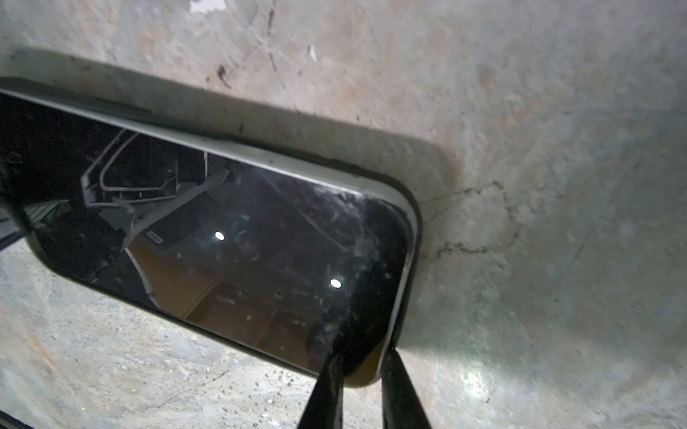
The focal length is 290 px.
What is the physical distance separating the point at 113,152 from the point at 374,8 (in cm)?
9.0

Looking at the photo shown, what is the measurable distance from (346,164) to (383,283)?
3.4 cm

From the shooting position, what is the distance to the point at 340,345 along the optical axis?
10.0cm

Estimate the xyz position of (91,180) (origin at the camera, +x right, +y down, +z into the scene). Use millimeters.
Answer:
(-86, -11, 104)

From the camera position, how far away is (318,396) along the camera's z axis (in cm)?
7.6

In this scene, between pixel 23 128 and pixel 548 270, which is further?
pixel 23 128

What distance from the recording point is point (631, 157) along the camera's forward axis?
0.06 metres

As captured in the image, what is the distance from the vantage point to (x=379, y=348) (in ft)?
0.31

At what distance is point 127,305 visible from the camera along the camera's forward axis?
14.1cm

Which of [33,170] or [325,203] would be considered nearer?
[325,203]

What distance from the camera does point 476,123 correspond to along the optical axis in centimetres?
6.9

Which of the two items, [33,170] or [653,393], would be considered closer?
[653,393]

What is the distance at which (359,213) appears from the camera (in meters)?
0.08

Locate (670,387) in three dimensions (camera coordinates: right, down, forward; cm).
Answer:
(9.5, 4.7, 8.0)

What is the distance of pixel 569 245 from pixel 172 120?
0.398 feet

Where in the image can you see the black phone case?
(415,238)

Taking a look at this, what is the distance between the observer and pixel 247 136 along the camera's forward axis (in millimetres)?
90
